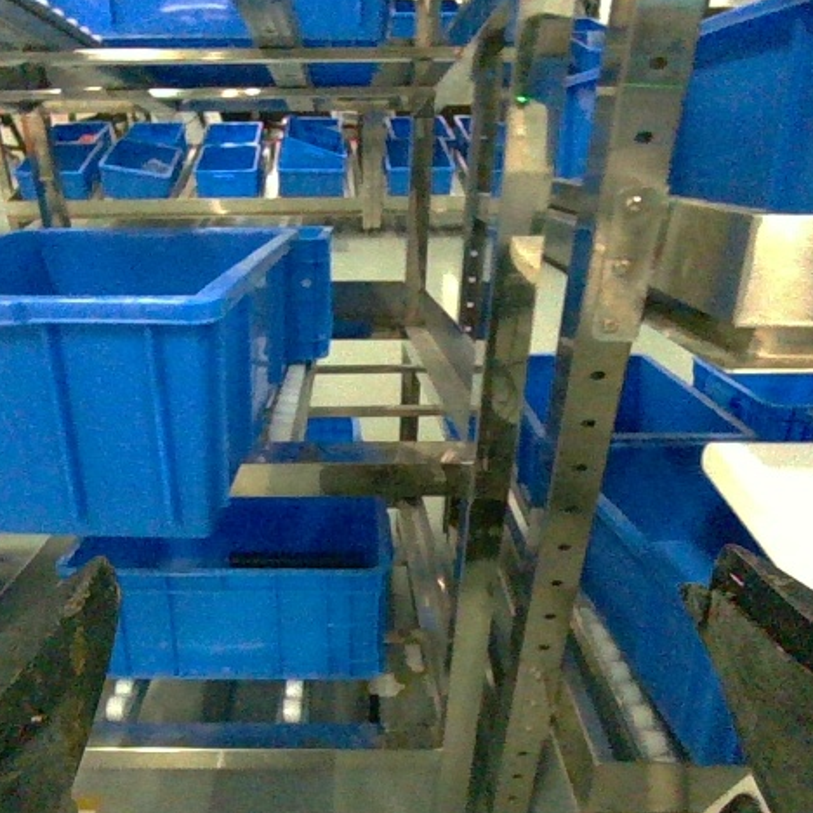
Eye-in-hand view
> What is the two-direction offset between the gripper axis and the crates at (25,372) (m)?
left by 0.216 metres / down by 0.129 metres
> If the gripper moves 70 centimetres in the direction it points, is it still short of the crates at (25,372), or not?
no
